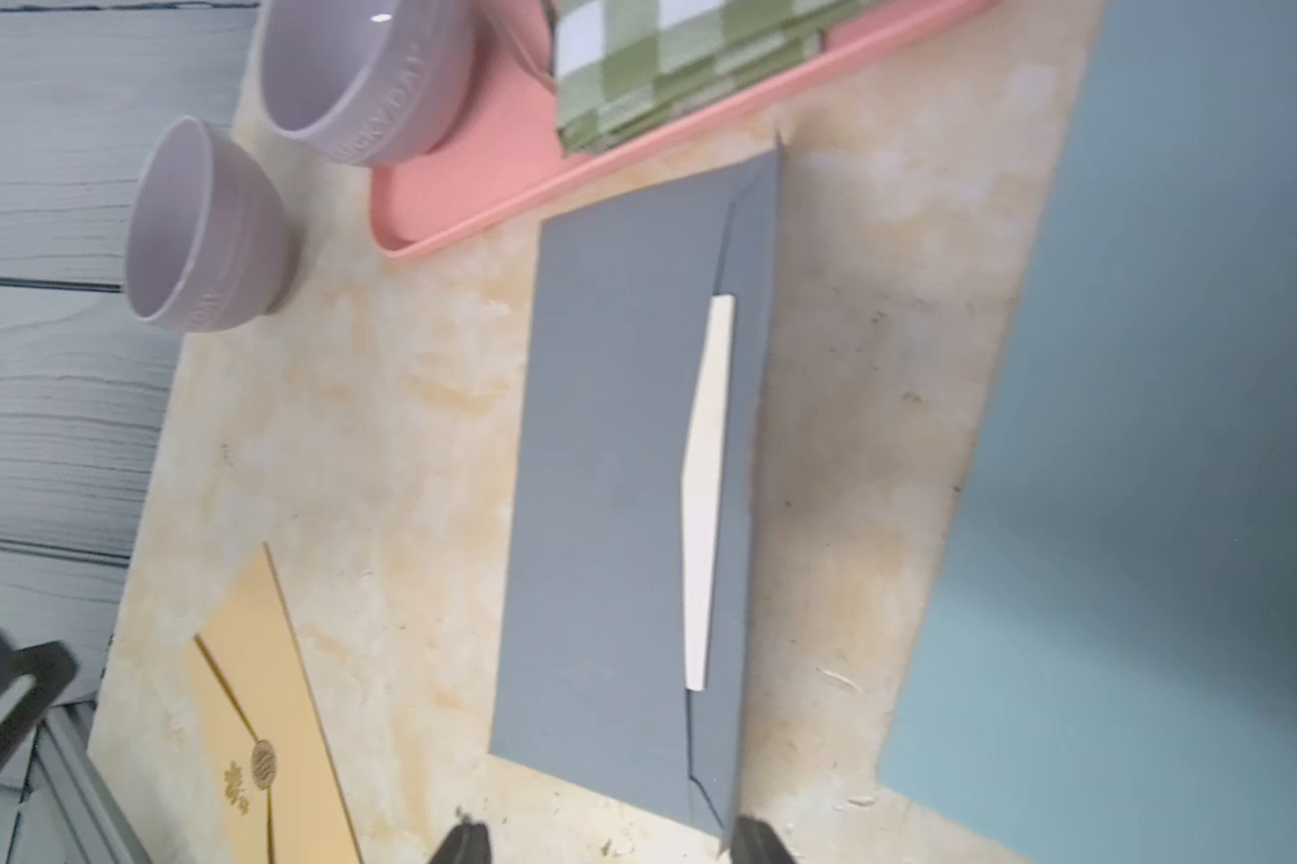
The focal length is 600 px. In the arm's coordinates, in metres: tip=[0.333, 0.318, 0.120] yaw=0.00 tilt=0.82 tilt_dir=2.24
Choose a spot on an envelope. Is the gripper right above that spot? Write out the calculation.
Envelope: pixel (628, 562)
Spot straight below the gripper: (814, 719)
Offset right in the picture: about -0.066 m
Offset up in the picture: about 0.046 m
Picture right, in the arm's axes = (cos(yaw), sin(yaw)) = (cos(0.00), sin(0.00)) = (1.000, 0.000)
Picture up, in the arm's axes = (-sin(yaw), cos(yaw)) = (0.000, 1.000)
Move = offset right * picture right + offset up * picture up = -0.066 * (1.000, 0.000) + 0.046 * (0.000, 1.000) = (-0.066, 0.046) m
Target = tip + move = (0.333, 0.318) + (-0.066, 0.046) = (0.267, 0.364) m
Distance to move = sqrt((-0.066)^2 + 0.046^2) = 0.080 m
Lined up (within 0.02 m)? 0.080 >= 0.02, so no
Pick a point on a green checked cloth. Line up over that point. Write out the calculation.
Green checked cloth: pixel (694, 5)
Spot straight below the gripper: (814, 719)
Offset right in the picture: about -0.026 m
Offset up in the picture: about 0.226 m
Picture right, in the arm's axes = (cos(yaw), sin(yaw)) = (cos(0.00), sin(0.00)) = (1.000, 0.000)
Picture up, in the arm's axes = (-sin(yaw), cos(yaw)) = (0.000, 1.000)
Move = offset right * picture right + offset up * picture up = -0.026 * (1.000, 0.000) + 0.226 * (0.000, 1.000) = (-0.026, 0.226) m
Target = tip + move = (0.333, 0.318) + (-0.026, 0.226) = (0.307, 0.544) m
Distance to move = sqrt((-0.026)^2 + 0.226^2) = 0.227 m
Lined up before the move (within 0.02 m)? 0.227 >= 0.02, so no
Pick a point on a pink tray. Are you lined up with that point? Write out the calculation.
Pink tray: pixel (497, 170)
Spot straight below the gripper: (814, 719)
Offset right in the picture: about -0.132 m
Offset up in the picture: about 0.214 m
Picture right, in the arm's axes = (cos(yaw), sin(yaw)) = (cos(0.00), sin(0.00)) = (1.000, 0.000)
Picture up, in the arm's axes = (-sin(yaw), cos(yaw)) = (0.000, 1.000)
Move = offset right * picture right + offset up * picture up = -0.132 * (1.000, 0.000) + 0.214 * (0.000, 1.000) = (-0.132, 0.214) m
Target = tip + move = (0.333, 0.318) + (-0.132, 0.214) = (0.201, 0.532) m
Distance to move = sqrt((-0.132)^2 + 0.214^2) = 0.251 m
Lined up (within 0.02 m)? 0.251 >= 0.02, so no
